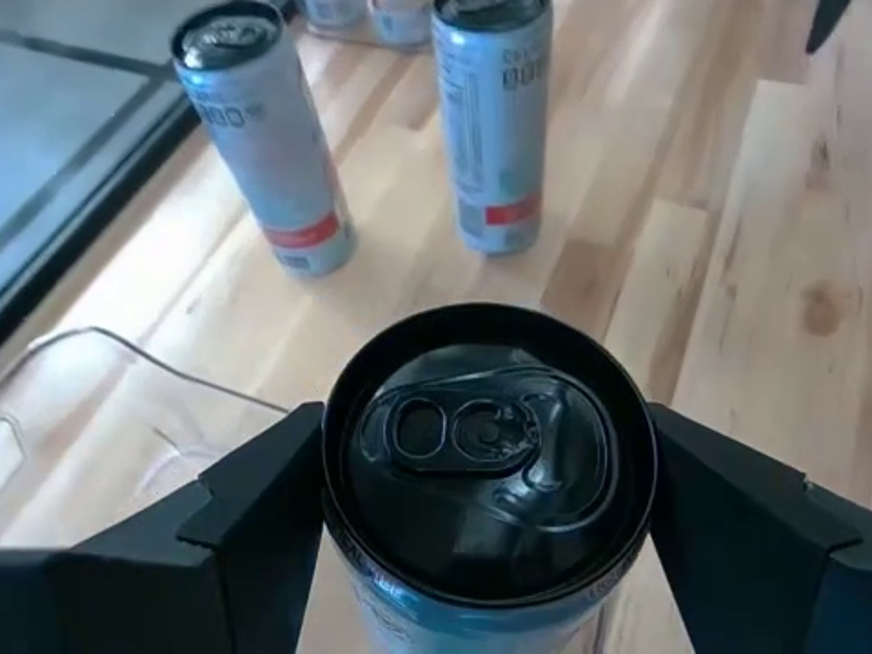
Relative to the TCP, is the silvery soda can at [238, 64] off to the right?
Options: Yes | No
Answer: No
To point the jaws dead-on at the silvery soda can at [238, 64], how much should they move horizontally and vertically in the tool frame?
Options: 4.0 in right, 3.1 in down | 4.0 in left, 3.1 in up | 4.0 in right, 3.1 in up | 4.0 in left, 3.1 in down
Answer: 4.0 in left, 3.1 in up
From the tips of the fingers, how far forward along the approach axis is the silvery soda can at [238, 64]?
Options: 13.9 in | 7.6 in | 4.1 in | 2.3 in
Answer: 7.6 in
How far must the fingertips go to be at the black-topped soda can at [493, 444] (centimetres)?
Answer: 1.7 cm
